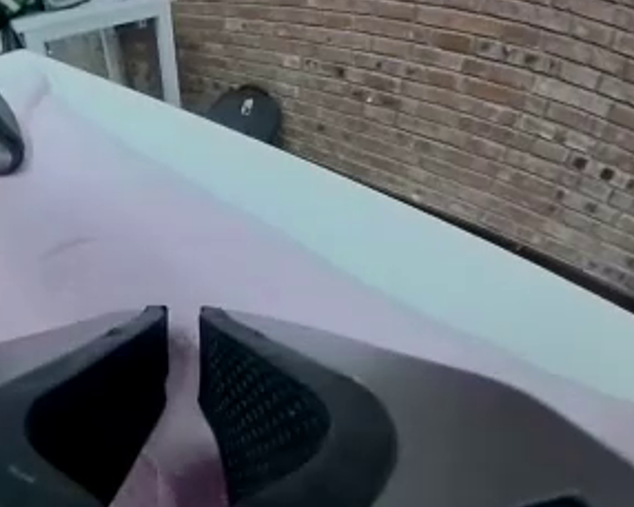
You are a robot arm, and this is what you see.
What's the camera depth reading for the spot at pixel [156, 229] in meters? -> 0.14
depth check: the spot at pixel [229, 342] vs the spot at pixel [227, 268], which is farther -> spot at pixel [227, 268]
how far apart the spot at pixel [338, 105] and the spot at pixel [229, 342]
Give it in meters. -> 1.19
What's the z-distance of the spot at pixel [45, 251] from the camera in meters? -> 0.12
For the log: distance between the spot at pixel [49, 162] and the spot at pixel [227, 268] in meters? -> 0.14
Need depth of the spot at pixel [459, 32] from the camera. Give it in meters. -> 0.85
